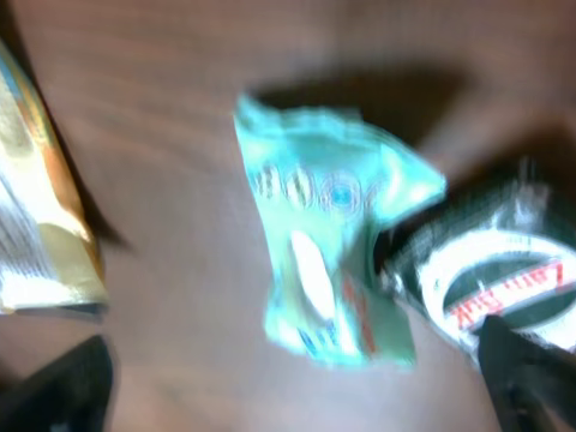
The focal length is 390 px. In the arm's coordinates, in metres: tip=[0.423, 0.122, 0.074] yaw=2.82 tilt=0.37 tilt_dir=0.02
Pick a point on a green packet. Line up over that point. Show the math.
Green packet: at (339, 179)
Going straight down, the gripper lands at: (332, 245)
Offset right in the image ≈ -0.001 m
Offset up in the image ≈ 0.024 m
Image right, in the arm's axes = (cos(yaw), sin(yaw)) = (cos(2.82), sin(2.82)) = (-0.949, 0.316)
Image up, in the arm's axes = (-sin(yaw), cos(yaw)) = (-0.316, -0.949)
Move = offset right · image right + offset up · image up = -0.001 · (-0.949, 0.316) + 0.024 · (-0.316, -0.949) = (-0.007, -0.023) m
Target = tip + move = (0.423, 0.122) + (-0.007, -0.023) = (0.416, 0.099) m
Length of the move = √((-0.007)² + (-0.023)²) = 0.024 m
Lined up to begin with (within 0.02 m)? 0.024 ≥ 0.02, so no
